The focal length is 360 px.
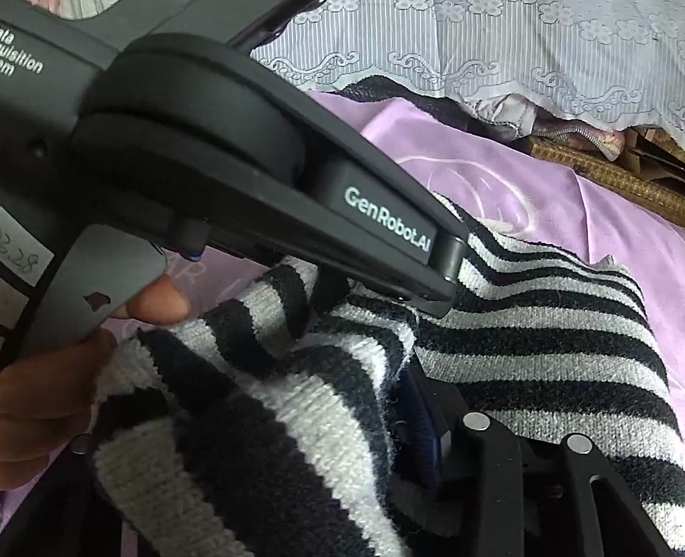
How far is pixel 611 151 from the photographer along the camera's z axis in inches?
16.41

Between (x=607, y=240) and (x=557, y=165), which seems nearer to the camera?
(x=607, y=240)

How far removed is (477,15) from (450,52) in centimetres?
7.6

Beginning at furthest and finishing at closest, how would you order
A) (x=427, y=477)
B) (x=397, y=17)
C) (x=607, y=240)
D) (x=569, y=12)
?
(x=397, y=17) > (x=569, y=12) > (x=607, y=240) > (x=427, y=477)

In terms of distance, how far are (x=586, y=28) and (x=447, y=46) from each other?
220mm

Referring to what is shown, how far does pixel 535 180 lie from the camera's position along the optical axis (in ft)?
1.01

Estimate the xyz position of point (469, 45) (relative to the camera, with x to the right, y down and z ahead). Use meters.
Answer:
(0.190, -0.337, 0.422)

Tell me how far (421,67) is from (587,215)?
13.78 inches

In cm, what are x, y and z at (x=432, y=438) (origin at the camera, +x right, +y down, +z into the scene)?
(2.2, 3.8, 7.8)

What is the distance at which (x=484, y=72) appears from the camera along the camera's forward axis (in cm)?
43.3

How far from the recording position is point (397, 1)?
1.374ft

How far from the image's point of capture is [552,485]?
0.226ft

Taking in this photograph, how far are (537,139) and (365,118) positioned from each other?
27.9 centimetres

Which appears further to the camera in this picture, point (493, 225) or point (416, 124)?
point (416, 124)

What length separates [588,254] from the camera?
0.813 ft

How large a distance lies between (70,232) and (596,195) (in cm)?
38.7

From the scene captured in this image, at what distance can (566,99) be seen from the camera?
0.39 m

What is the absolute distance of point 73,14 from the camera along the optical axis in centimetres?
51.8

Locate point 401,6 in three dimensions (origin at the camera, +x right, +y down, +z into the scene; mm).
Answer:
(94, -406, 422)

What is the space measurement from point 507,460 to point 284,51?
0.63 metres

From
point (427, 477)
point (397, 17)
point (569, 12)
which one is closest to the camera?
point (427, 477)

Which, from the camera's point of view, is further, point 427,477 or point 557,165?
point 557,165

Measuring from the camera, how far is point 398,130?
1.243 feet
